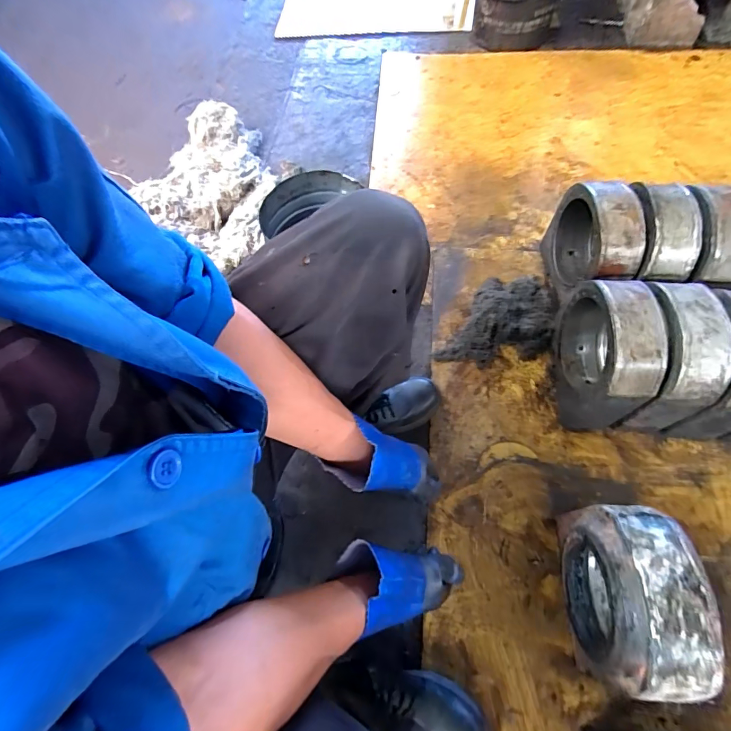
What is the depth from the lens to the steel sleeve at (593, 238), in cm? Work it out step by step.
Edge pixels: (592, 181), (592, 279)
True size across the view ≈ 20.4 cm
Size in pixels = 279 - 181 = 98 px
Focal length ≈ 410 px
Distance = focal length · true size / size in pixels = 410 · 20.4 / 98 = 85.3 cm
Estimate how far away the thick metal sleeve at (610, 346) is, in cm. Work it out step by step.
Edge pixels: (603, 280), (603, 430)
True size across the view ≈ 27.5 cm
Size in pixels = 430 - 280 = 150 px
Distance = focal length · true size / size in pixels = 410 · 27.5 / 150 = 75.2 cm
